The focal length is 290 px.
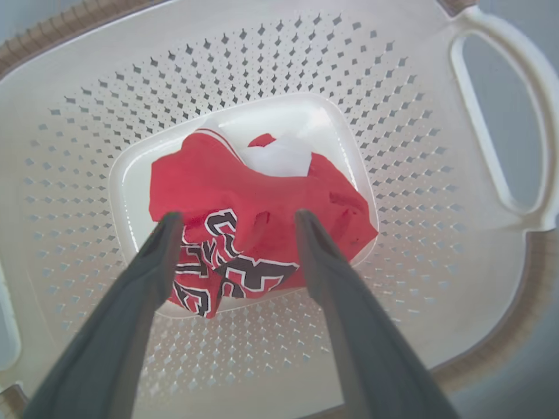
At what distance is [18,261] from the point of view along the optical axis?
6.17 inches

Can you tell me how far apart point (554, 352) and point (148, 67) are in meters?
0.48

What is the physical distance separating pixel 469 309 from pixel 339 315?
0.15 m

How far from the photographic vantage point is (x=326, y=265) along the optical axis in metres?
0.08

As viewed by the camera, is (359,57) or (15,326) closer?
(15,326)

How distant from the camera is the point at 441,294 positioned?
20.8 centimetres

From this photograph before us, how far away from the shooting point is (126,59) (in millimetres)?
171

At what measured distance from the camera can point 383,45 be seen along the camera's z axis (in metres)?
0.21

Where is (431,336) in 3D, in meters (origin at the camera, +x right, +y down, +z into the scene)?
(0.089, 0.075, 0.182)

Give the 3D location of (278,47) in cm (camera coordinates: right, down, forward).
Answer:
(-0.1, -12.1, 21.1)

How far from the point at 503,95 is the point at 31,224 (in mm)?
450

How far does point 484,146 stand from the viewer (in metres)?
0.18

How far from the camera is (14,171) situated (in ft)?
0.53

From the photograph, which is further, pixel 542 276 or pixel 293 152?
pixel 293 152

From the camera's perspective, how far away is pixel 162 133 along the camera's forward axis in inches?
10.77

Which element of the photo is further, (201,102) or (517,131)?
(517,131)

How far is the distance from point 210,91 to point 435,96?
171 mm

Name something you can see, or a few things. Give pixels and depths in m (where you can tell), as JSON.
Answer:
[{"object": "jersey", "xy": [223, 192]}, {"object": "basket", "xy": [49, 145], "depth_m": 0.184}]
